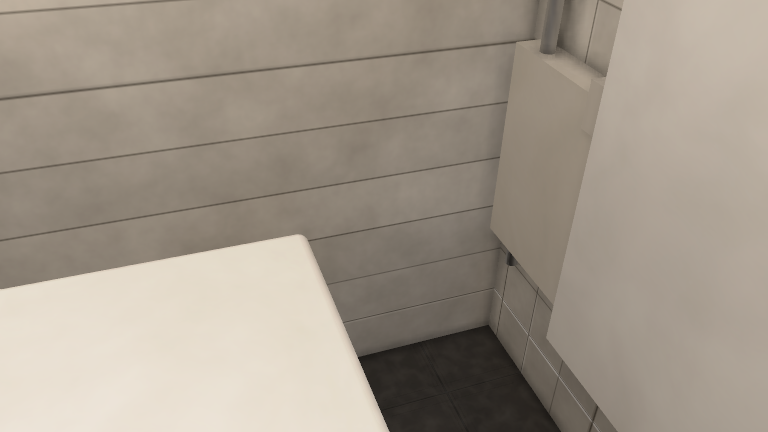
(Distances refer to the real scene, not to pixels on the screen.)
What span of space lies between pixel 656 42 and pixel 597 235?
1.260 ft

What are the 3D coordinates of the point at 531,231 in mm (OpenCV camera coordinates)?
(340, 36, 1511)

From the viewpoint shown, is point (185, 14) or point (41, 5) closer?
point (41, 5)

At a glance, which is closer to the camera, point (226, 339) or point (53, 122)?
point (226, 339)

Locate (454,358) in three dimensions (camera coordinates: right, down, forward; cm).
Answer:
(20.4, 41.3, 189.8)

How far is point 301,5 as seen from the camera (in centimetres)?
127.5

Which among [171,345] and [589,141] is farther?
[589,141]

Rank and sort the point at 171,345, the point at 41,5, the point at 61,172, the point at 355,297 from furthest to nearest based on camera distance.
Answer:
1. the point at 355,297
2. the point at 61,172
3. the point at 41,5
4. the point at 171,345

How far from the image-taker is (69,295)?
2.694 feet

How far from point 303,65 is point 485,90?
17.47 inches

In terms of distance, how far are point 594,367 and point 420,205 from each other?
1.885ft

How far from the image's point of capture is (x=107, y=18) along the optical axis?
1170 millimetres

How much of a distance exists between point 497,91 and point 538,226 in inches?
13.15

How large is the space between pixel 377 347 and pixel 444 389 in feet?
0.754

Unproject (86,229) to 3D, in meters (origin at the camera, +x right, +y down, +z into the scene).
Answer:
(-0.628, 0.028, 1.383)

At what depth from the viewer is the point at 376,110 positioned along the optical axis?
146.2cm

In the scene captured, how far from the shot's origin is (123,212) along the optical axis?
139.1cm

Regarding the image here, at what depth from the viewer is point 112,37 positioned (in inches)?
46.89

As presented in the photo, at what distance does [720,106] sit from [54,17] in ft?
3.559

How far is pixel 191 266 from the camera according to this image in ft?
2.863

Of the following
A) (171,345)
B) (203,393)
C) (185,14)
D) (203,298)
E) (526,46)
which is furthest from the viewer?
(526,46)

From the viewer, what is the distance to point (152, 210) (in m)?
1.411

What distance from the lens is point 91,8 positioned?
1.153 metres
